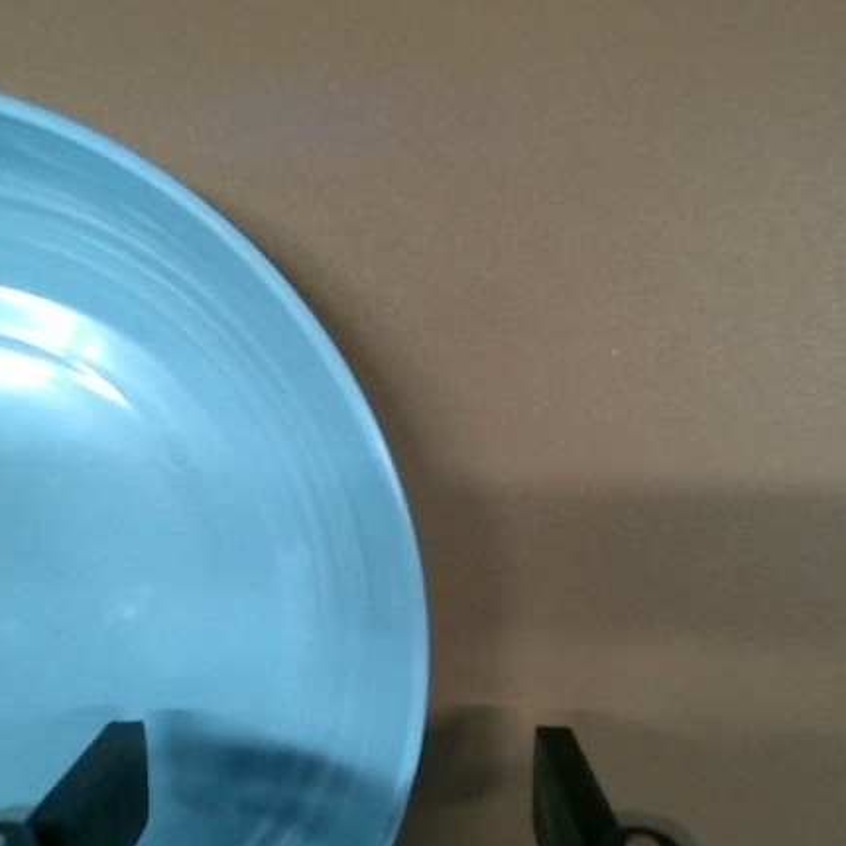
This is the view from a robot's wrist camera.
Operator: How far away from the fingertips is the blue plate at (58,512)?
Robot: 8 cm.
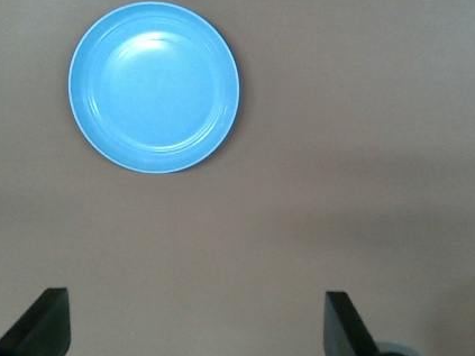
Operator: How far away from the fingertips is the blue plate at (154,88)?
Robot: 39 cm.
